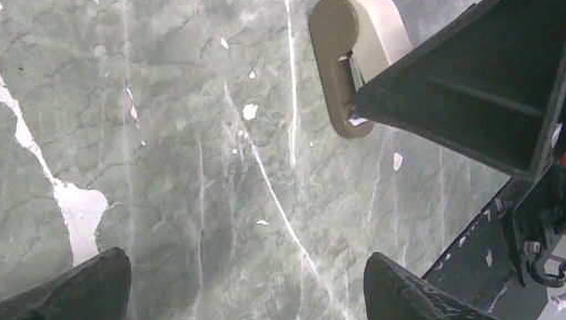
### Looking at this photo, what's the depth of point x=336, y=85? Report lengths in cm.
Depth: 22.8 centimetres.

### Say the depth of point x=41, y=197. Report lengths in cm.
About 14.4 centimetres from the camera.

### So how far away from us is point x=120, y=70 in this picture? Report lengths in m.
Roughly 0.164 metres from the viewpoint.

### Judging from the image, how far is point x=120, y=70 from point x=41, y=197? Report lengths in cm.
The distance is about 5.0 centimetres.

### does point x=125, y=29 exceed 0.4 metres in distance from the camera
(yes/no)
No.

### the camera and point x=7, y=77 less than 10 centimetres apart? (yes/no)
No.

